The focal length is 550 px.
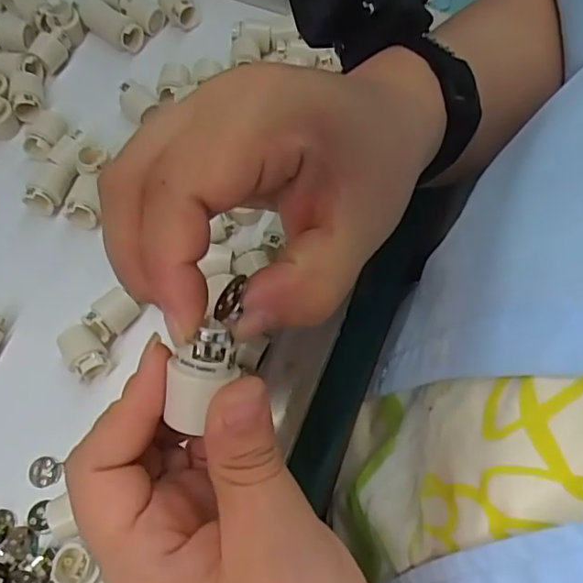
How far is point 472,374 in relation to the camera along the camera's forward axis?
190 millimetres

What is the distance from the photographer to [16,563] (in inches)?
9.79

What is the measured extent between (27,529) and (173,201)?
20.8 centimetres

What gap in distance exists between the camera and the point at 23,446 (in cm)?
29.6

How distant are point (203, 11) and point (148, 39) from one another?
1.76 inches

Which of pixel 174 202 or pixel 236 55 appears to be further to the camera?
pixel 236 55

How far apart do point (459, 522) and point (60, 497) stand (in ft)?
0.642

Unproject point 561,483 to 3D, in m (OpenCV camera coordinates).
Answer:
(0.073, 0.052, 0.151)

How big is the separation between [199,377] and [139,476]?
3.3 cm

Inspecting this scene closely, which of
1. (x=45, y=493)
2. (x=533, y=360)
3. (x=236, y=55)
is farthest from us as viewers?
(x=236, y=55)

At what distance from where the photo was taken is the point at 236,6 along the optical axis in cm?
40.4

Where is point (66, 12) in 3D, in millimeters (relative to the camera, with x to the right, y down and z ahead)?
(-151, -187, 371)

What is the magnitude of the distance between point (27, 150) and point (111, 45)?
10.2 centimetres

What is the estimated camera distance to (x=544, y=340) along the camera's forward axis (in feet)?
0.563

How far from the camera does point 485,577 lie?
151 millimetres

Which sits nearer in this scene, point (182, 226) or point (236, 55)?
point (182, 226)

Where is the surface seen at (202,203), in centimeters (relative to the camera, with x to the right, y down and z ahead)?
(-2.3, -2.3, 14.2)

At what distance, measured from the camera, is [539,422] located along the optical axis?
16.1 cm

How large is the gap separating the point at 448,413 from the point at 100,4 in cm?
36.2

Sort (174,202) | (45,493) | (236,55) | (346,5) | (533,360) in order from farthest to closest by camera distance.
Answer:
(236,55)
(45,493)
(346,5)
(533,360)
(174,202)

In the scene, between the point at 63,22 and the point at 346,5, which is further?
the point at 63,22

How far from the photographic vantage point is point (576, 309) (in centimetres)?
16.8

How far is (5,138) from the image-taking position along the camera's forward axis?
36.0 centimetres
